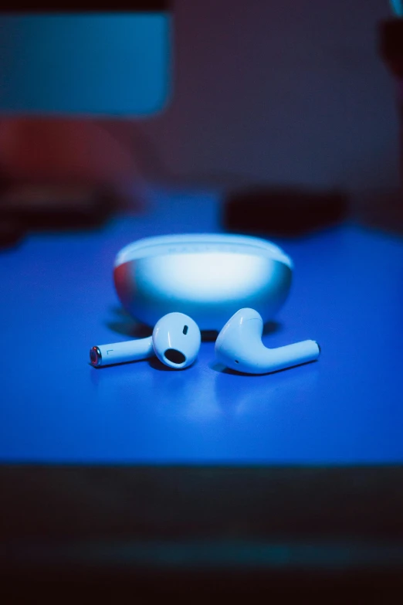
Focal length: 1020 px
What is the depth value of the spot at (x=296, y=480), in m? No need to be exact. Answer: About 0.26 meters.
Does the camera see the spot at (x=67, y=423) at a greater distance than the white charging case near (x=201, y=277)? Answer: Nope.
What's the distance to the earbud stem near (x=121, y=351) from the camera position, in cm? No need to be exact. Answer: About 32 centimeters.
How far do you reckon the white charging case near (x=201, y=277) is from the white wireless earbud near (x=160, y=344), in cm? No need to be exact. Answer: About 3 centimeters.
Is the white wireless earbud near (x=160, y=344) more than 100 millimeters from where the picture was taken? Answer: Yep.
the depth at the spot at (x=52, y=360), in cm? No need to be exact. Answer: About 33 centimeters.
